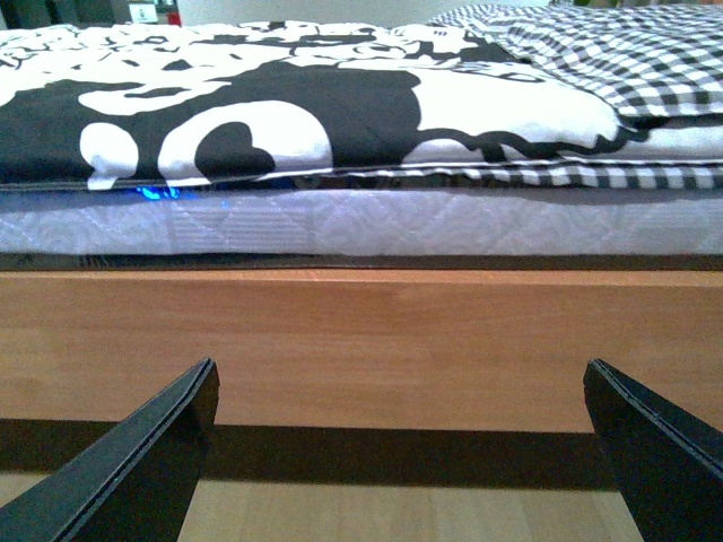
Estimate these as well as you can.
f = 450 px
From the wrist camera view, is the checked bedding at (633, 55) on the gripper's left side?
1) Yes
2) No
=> 2)
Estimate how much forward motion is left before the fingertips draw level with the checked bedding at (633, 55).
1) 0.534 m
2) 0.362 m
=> 2)
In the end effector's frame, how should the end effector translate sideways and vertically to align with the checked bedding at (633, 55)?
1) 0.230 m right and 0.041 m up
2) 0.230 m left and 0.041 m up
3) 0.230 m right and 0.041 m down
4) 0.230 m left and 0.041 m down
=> 1)
